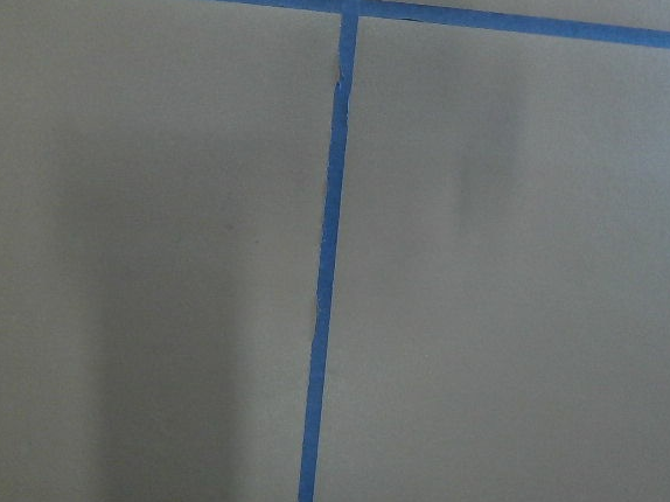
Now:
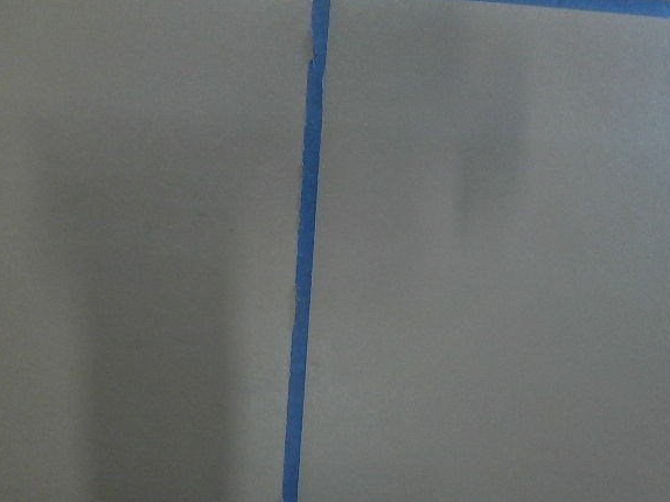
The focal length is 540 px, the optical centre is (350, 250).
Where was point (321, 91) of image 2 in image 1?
[346, 111]
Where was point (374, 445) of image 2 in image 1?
[388, 453]
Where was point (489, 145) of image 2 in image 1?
[505, 166]
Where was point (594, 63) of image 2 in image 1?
[606, 91]
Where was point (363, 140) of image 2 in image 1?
[385, 159]
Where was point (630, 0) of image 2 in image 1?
[641, 32]
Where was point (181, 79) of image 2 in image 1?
[214, 98]
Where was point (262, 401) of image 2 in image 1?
[281, 407]
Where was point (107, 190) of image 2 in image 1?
[139, 201]
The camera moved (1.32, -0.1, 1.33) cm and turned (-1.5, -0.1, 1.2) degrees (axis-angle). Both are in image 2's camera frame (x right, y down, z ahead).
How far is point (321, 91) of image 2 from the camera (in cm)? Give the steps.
Match in image 1: (346, 111)
Lens distortion: small
Corrected for the turn = (346, 111) rotated by (1.5, 0.1, -1.2) degrees = (344, 96)
Parallax in x = 344 − 321 = 23 px
Pixels from centre = 344 − 350 = -6 px
Depth = (focal length × move right − pixels from centre × move ahead) / parallax = (540 × 1.32 − (-6) × 1.33) / 23 = (712.8 − (-7.98)) / 23 = 720.78 / 23 = 31.3 cm
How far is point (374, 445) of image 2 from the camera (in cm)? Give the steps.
Match in image 1: (388, 453)
Lens distortion: small
Corrected for the turn = (388, 453) rotated by (1.5, 0.1, -1.2) degrees = (393, 436)
Parallax in x = 393 − 374 = 19 px
Pixels from centre = 393 − 350 = 43 px
Depth = (focal length × move right − pixels from centre × move ahead) / parallax = (540 × 1.32 − 43 × 1.33) / 19 = (712.8 − 57.19) / 19 = 655.61 / 19 = 34.5 cm
